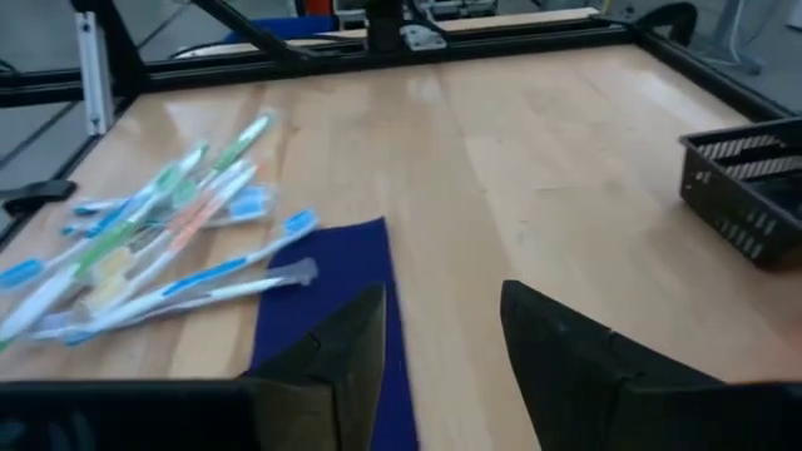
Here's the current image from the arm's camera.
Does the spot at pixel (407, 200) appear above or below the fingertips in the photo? Above.
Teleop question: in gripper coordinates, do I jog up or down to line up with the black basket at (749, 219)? Down.
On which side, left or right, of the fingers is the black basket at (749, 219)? Right.
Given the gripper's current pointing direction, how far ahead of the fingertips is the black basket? 15.8 cm.
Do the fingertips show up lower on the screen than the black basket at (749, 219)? Yes.
